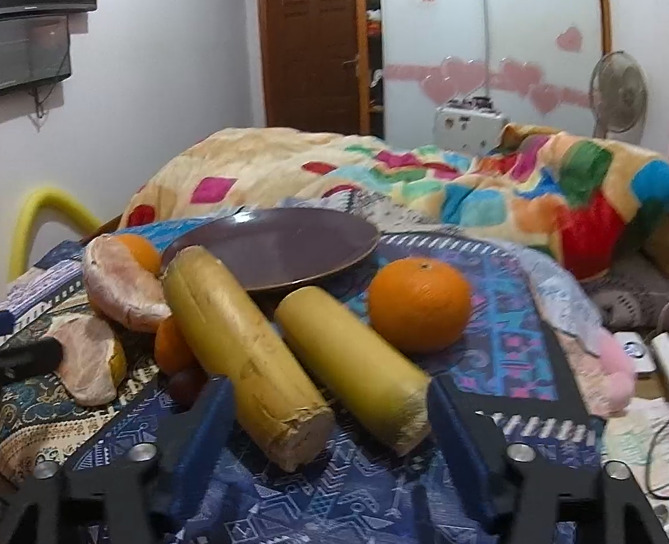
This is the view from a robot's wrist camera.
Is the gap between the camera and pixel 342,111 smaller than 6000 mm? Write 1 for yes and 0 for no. 1
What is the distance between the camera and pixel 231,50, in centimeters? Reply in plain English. Measured from the camera, pixel 231,50 is 224 cm away.
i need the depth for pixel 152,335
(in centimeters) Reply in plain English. The camera is separated from pixel 152,335 by 21 cm.
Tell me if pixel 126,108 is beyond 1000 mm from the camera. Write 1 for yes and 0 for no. 1
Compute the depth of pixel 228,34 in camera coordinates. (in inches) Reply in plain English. Relative to the camera, pixel 228,34 sits at a depth of 84 in.
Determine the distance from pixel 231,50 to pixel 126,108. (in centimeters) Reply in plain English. Straight-line distance, pixel 231,50 to pixel 126,108: 124 cm.
